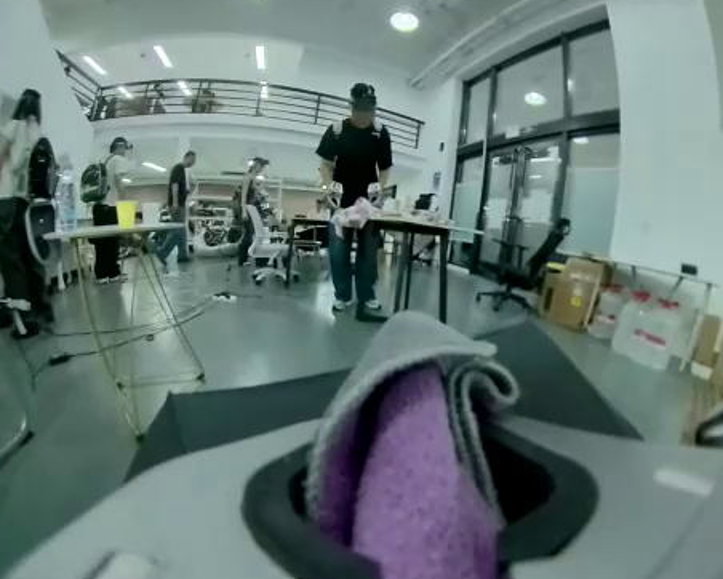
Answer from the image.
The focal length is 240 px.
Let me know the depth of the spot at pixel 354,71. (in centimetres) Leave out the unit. 469
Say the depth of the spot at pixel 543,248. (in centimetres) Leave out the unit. 195
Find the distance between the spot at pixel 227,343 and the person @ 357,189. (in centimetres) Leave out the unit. 145
